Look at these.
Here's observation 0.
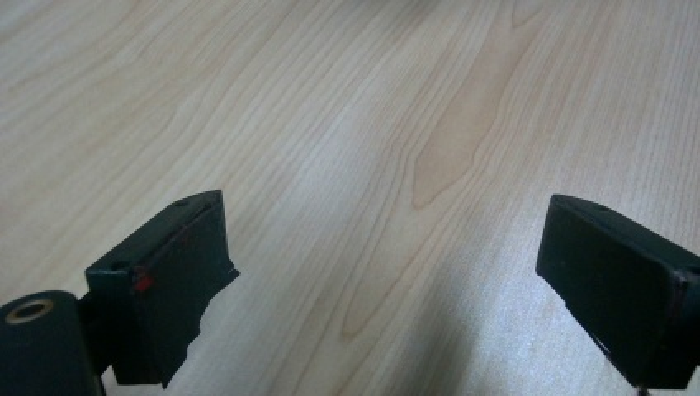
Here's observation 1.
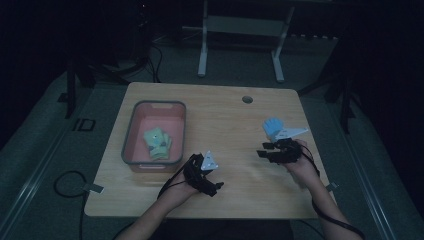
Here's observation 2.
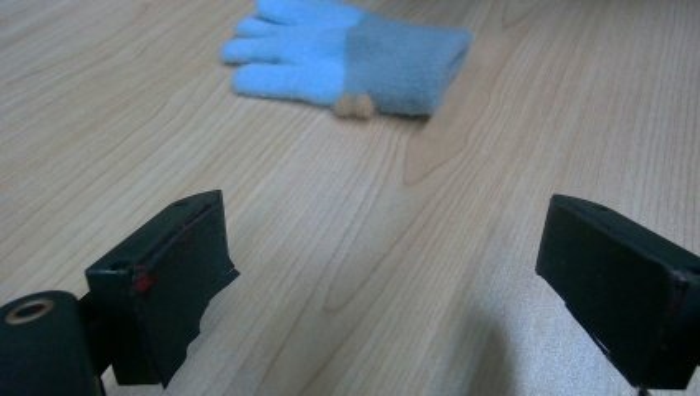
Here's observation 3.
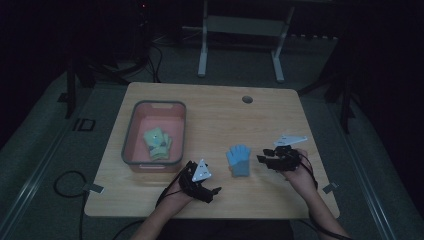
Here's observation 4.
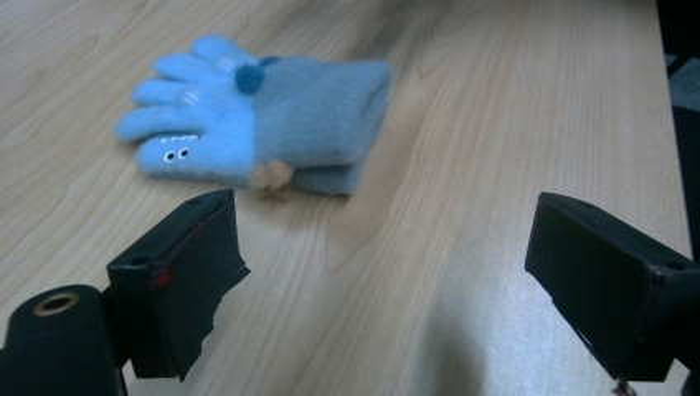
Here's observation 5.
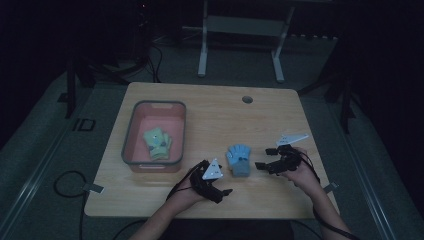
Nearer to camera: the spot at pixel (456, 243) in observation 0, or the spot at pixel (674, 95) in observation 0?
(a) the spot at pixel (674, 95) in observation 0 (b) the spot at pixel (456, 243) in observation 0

b

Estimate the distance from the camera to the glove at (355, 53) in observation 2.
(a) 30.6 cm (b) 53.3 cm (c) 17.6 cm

c

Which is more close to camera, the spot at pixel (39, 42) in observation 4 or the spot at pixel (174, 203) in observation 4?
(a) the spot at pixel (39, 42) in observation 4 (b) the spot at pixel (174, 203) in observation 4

b

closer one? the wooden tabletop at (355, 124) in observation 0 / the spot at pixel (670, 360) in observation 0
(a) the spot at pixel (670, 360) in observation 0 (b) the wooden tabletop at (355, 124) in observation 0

a

